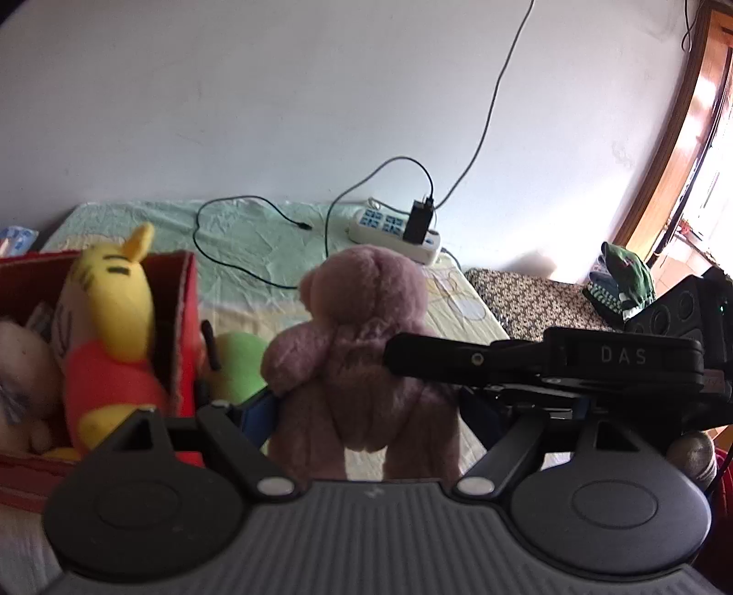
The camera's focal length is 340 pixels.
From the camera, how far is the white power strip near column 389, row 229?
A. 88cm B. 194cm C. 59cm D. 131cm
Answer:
C
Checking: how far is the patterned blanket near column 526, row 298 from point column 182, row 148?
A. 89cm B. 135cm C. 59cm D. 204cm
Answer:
A
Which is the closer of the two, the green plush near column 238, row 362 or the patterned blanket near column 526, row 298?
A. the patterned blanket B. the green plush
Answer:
B
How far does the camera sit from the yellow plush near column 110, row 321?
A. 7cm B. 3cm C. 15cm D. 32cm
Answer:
C
